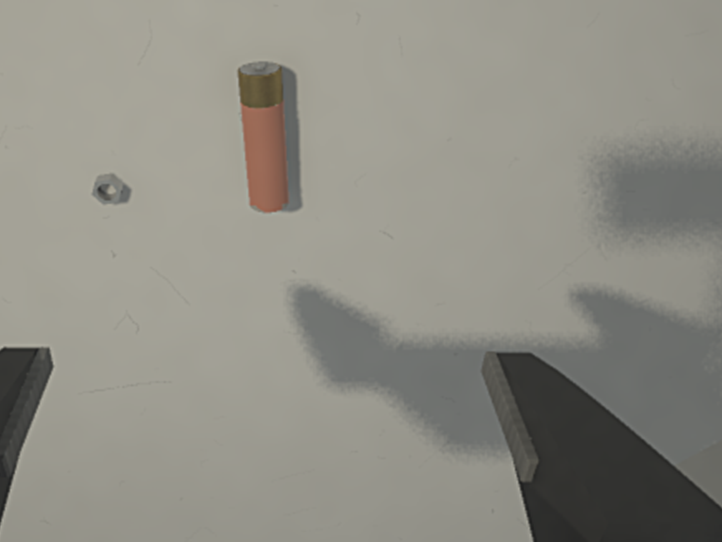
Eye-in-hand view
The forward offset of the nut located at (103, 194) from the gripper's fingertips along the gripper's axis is 109 millimeters.
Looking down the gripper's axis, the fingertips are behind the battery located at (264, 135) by 98 millimeters.
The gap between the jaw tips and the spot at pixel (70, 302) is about 156 millimeters.
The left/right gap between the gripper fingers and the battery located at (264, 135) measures 2 millimeters to the left.
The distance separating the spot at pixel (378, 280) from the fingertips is 136 millimeters.
